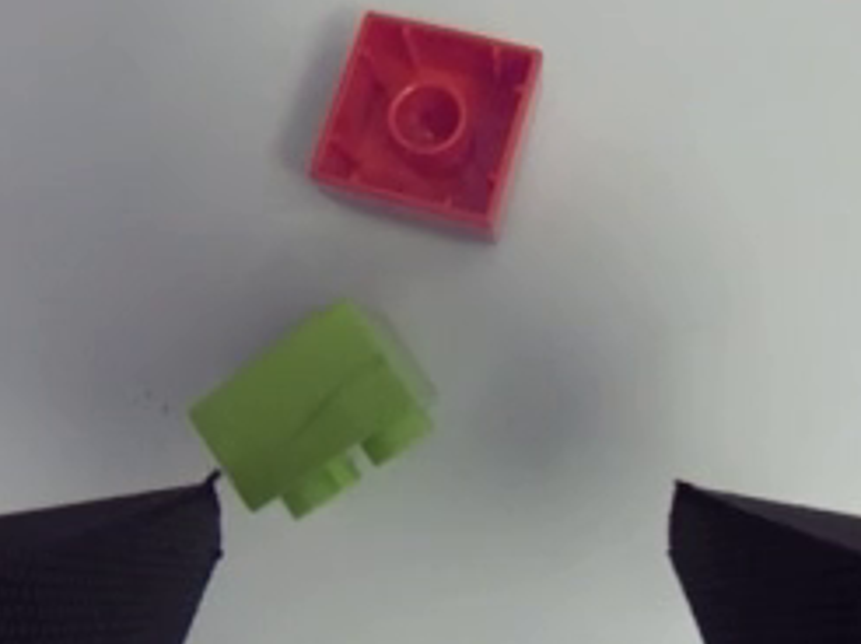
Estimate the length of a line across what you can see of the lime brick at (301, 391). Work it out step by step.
Actual span ≈ 2.5 cm
Opposite edges: (271, 345), (358, 476)
Span in pixels = sqrt((358 - 271)^2 + (476 - 345)^2) = 157 px
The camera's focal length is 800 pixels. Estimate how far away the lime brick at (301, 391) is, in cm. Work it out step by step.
Distance = focal length * actual span / span in pixels = 800 * 2.5 / 157 = 12.7 cm
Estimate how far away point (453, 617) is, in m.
0.142
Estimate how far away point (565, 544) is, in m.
0.141
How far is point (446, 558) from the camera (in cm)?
14.3
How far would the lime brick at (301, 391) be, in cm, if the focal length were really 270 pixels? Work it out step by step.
Distance = focal length * actual span / span in pixels = 270 * 2.5 / 157 = 4.3 cm
